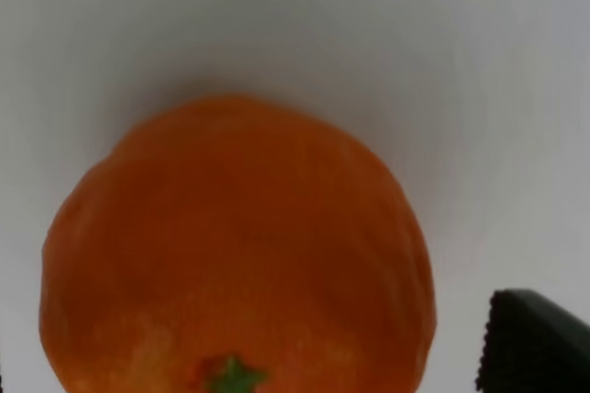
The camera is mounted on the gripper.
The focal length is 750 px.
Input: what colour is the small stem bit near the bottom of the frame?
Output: The stem bit is green.
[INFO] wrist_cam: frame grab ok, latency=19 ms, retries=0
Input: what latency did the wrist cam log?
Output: The logged latency was 19 ms.
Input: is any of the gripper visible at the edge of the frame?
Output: Yes, a dark part that looks like the gripper shows at the lower right edge.
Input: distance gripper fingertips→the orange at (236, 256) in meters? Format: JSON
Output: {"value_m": 0.010}
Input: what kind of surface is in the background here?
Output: It's a plain, light grey or whitish surface.
